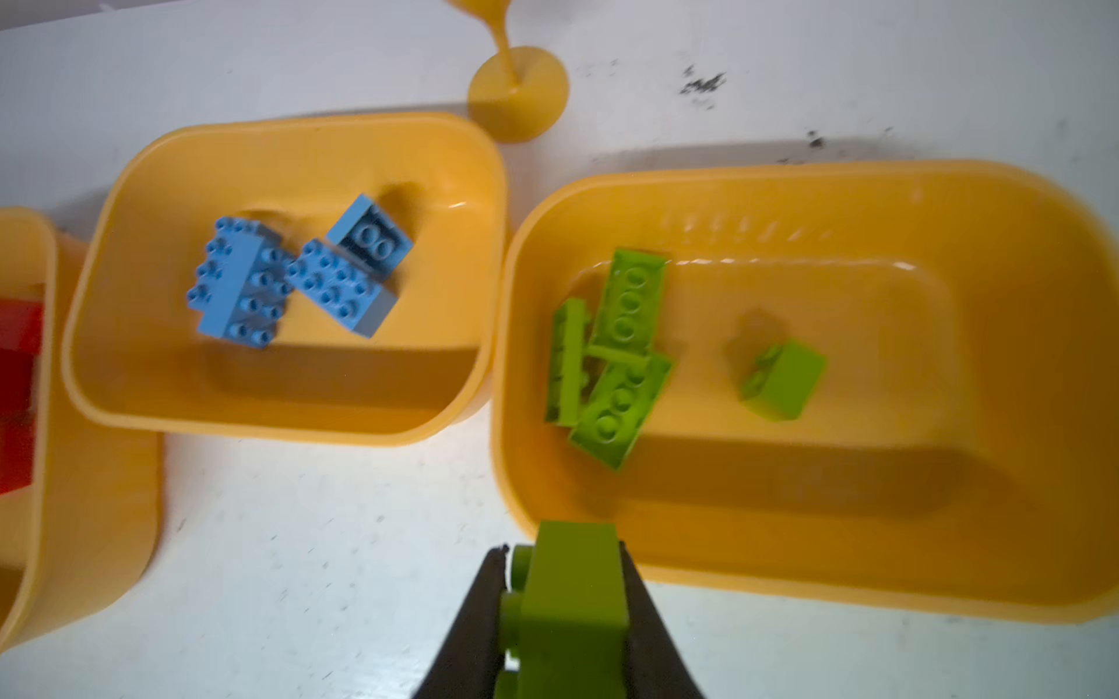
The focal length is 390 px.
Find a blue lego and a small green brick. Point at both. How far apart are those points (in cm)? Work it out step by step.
Blue lego: pixel (332, 282), depth ~ 24.6 cm
Small green brick: pixel (623, 333), depth ~ 21.2 cm
Difference in the image plane ~ 17.9 cm
Depth difference = 24.6 - 21.2 = 3.4 cm
Distance = sqrt(difference in the image plane**2 + depth difference**2) = sqrt(17.9**2 + 3.4**2) = 18.2 cm
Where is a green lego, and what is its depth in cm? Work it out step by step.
Location: (627, 389)
Edge pixels: (593, 389), (646, 416)
Size in pixels = sqrt((646 - 593)**2 + (416 - 389)**2) = 59 px
Physical size ~ 3.2 cm
Distance from the camera = focal length * physical size / size in pixels = 390 * 3.2 / 59 = 21.2 cm
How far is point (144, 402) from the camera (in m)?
0.224
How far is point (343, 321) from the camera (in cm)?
23.9
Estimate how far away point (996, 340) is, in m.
0.193
